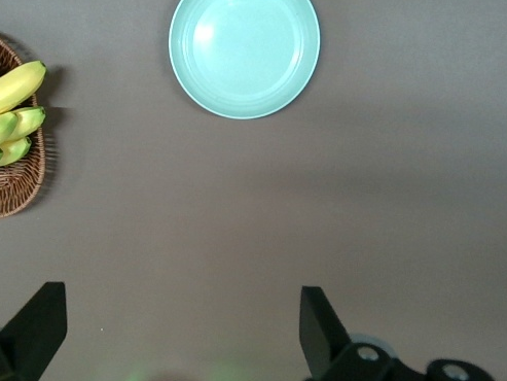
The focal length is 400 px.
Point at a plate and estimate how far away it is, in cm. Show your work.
Position in the image: (245, 29)
Opposite edges: (169, 41), (319, 41)
Size in the image = 319 - 169 = 150 px
Real size ≈ 19.8 cm
Distance from the camera = focal length × real size / size in the image = 400 × 19.8 / 150 = 52.8 cm
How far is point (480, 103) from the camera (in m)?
0.553
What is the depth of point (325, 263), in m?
0.625
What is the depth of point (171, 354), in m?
0.684
